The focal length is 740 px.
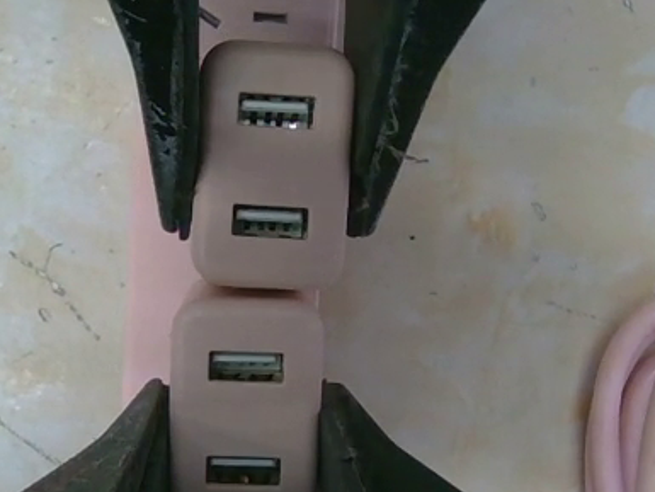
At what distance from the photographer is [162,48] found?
98mm

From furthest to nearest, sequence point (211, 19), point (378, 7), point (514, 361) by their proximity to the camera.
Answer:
point (514, 361), point (211, 19), point (378, 7)

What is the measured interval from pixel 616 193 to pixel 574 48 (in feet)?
0.14

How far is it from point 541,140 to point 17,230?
0.14m

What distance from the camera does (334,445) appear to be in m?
0.11

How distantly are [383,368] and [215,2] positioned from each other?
10.6 centimetres

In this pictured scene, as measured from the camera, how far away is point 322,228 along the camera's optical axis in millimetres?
121

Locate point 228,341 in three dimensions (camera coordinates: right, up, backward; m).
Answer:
(-0.017, -0.016, -0.120)

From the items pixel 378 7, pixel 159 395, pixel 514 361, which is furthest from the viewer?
pixel 514 361

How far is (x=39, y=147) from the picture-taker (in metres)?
0.18

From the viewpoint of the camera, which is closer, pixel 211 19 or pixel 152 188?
pixel 211 19

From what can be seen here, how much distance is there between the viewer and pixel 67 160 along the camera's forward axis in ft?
0.61

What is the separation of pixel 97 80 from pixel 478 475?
15.2 centimetres

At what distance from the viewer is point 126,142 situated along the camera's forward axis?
0.621 ft

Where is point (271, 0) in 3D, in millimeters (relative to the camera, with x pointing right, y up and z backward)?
(-13, 53, -163)

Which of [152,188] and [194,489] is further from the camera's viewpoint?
[152,188]

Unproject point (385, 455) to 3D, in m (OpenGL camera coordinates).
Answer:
(0.008, -0.029, -0.101)

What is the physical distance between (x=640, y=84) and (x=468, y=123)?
0.164ft

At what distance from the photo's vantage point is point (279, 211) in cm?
12.0

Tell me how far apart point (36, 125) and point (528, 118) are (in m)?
0.13

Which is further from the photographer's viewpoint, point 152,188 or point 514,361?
point 514,361

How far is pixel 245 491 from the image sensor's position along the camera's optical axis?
119 millimetres

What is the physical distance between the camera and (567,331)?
0.21 metres
